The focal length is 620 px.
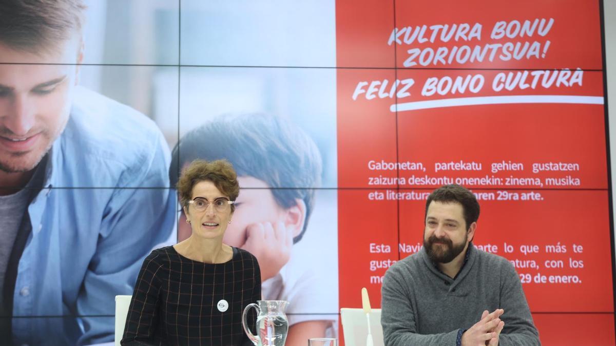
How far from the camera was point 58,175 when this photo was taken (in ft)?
13.1

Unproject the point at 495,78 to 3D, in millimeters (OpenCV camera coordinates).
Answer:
(1294, -657, 4277)

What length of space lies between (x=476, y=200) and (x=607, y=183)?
210cm

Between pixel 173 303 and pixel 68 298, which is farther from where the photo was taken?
pixel 68 298

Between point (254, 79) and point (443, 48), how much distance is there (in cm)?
132

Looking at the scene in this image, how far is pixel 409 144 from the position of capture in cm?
419

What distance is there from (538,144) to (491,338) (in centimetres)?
244

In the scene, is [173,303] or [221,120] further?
[221,120]

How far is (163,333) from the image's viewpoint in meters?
2.28

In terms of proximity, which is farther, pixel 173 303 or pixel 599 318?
pixel 599 318

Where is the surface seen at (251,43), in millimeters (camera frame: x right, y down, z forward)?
(-385, -878, 4195)

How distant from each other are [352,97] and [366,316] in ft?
6.48

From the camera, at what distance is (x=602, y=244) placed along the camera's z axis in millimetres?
4180

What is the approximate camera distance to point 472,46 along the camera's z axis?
430 centimetres

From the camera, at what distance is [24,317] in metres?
3.91

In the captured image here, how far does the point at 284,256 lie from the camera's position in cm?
408

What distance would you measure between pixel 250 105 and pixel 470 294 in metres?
2.18

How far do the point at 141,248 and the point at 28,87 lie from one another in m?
1.28

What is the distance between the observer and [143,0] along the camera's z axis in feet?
13.6

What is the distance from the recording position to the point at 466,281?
2.50 m

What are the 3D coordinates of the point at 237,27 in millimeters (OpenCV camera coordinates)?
(-479, -987, 4199)
